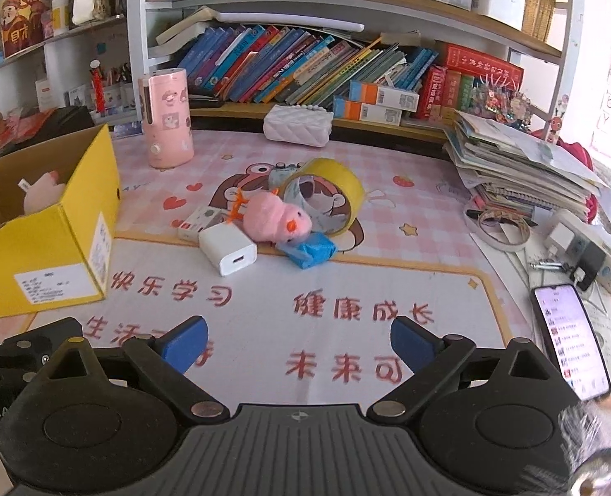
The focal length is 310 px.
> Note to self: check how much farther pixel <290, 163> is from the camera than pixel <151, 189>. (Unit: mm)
roughly 87 mm
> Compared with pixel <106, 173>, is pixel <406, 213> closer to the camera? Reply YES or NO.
NO
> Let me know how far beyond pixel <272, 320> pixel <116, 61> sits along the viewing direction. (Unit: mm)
roughly 485 mm
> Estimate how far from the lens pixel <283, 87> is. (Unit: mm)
roughly 629 mm
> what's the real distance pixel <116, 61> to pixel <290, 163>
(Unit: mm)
roughly 815 mm
